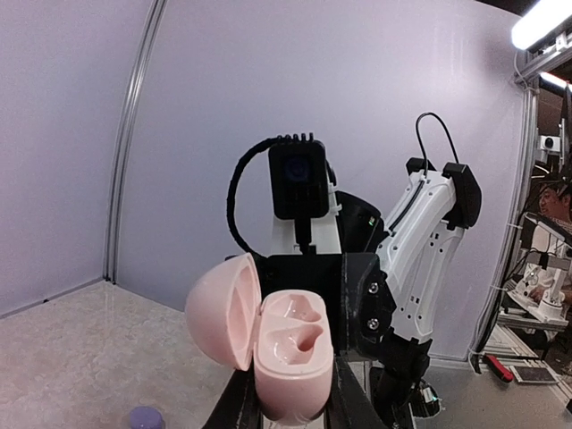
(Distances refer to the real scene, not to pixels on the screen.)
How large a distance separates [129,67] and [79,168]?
1.021 ft

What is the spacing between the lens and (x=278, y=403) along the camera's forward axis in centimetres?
6.8

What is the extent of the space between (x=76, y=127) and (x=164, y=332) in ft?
1.686

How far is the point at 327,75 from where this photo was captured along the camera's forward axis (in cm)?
68.1

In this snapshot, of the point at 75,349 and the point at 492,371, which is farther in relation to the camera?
the point at 492,371

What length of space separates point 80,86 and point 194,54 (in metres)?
0.307

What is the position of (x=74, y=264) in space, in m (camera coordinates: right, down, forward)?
(-0.556, 0.131, 0.692)

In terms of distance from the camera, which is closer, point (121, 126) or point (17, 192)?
point (17, 192)

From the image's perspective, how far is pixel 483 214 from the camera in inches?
25.21

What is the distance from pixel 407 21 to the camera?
0.630m

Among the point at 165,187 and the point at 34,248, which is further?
the point at 165,187

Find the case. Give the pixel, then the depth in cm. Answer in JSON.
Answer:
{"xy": [295, 358], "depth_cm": 7.5}

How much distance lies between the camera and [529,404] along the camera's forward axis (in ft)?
1.483

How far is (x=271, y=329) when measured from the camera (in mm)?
81

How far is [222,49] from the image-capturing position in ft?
2.368

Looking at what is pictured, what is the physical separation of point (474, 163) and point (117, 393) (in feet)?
2.741

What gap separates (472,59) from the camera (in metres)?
0.608

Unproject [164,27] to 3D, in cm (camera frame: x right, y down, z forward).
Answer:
(-34.9, -53.6, 74.6)
